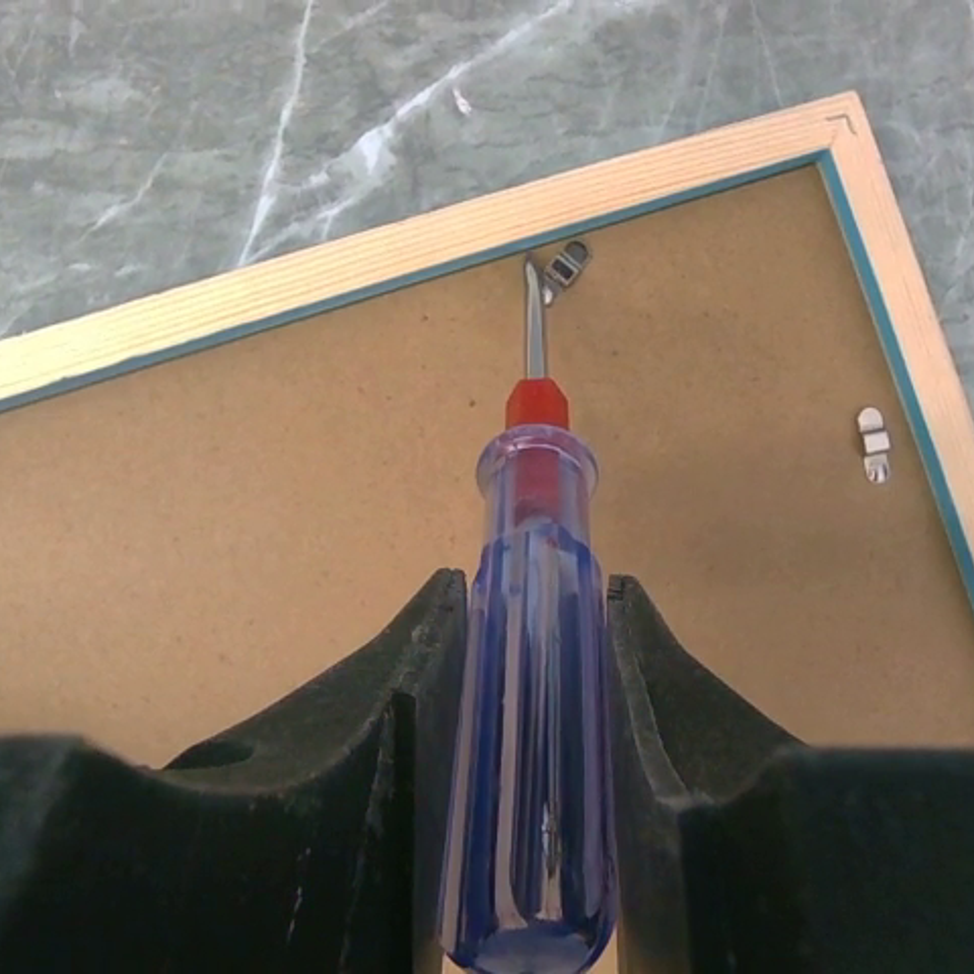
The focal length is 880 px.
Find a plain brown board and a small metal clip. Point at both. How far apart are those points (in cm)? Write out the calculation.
Plain brown board: pixel (100, 563), depth ≈ 24.4 cm
Small metal clip: pixel (871, 425), depth ≈ 27.4 cm
Offset in the image plane ≈ 22.9 cm
Depth offset = 27.4 − 24.4 = 3.0 cm
Straight-line distance = √(offset in the image plane² + depth offset²) = √(22.9² + 3.0²) = 23.1 cm
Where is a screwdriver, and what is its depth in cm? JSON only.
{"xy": [530, 851], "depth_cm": 10.8}
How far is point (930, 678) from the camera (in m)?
0.273
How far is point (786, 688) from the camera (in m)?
0.267
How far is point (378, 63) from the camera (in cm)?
26.2
